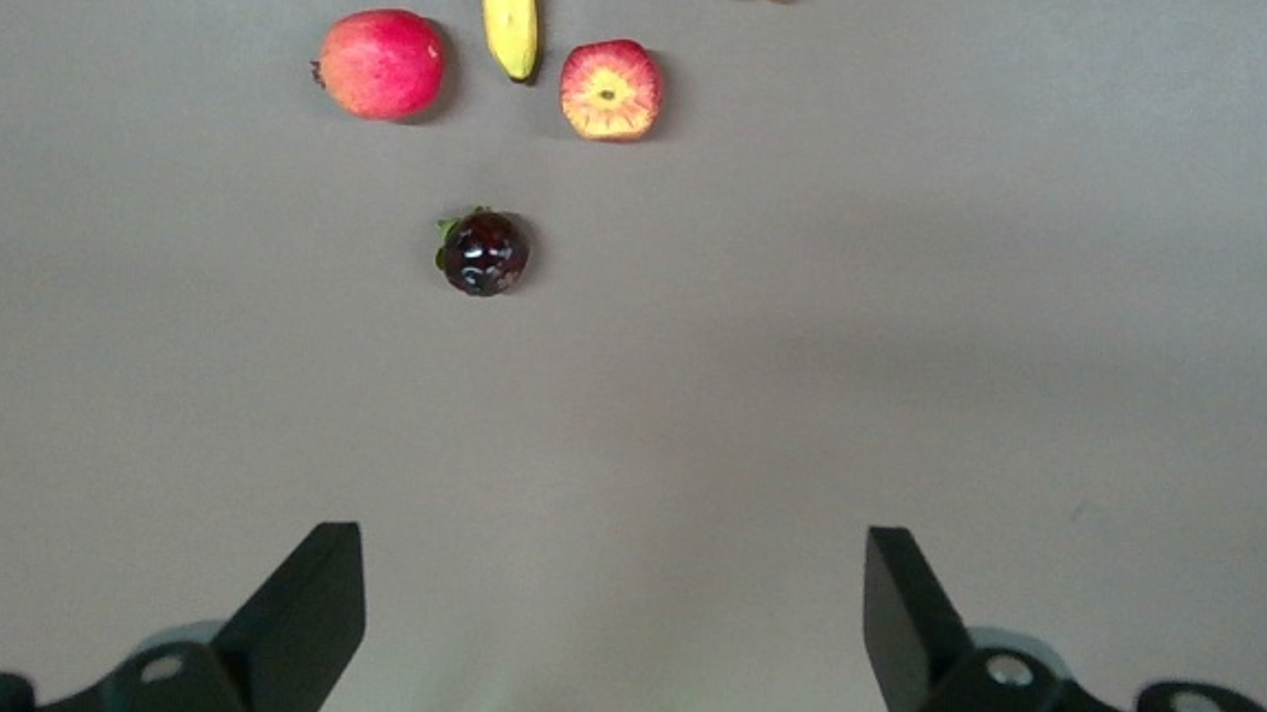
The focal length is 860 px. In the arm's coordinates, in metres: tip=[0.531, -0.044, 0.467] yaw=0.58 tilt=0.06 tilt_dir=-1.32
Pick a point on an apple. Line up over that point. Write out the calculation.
Apple: pixel (610, 86)
Going straight down, the gripper lands at: (667, 238)
Offset right in the picture ≈ -0.033 m
Offset up in the picture ≈ 0.108 m
Picture right, in the arm's axes = (cos(yaw), sin(yaw)) = (cos(0.58), sin(0.58)) = (0.836, 0.548)
Picture up, in the arm's axes = (-sin(yaw), cos(yaw)) = (-0.548, 0.836)
Move = offset right * picture right + offset up * picture up = -0.033 * (0.836, 0.548) + 0.108 * (-0.548, 0.836) = (-0.087, 0.072) m
Target = tip + move = (0.531, -0.044) + (-0.087, 0.072) = (0.444, 0.028) m
Distance to move = sqrt((-0.087)^2 + 0.072^2) = 0.113 m
Lined up before the move (within 0.02 m)? 0.113 >= 0.02, so no
